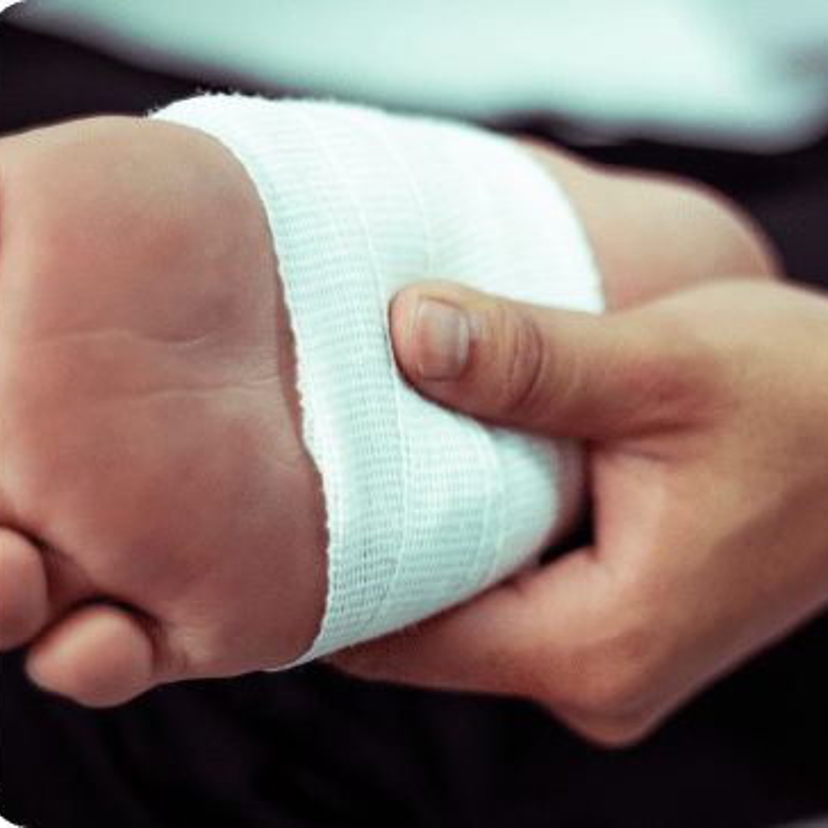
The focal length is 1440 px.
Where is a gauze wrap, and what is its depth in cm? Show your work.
Pixel: (349, 378)
Edges: (367, 110), (449, 606)
Size in pixels = sqrt((449 - 367)^2 + (606 - 110)^2) = 503 px
True size: about 8.8 cm
Depth = focal length * true size / size in pixels = 1440 * 8.8 / 503 = 25.2 cm
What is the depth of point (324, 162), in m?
0.248
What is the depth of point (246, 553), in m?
0.224
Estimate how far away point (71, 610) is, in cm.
21.7
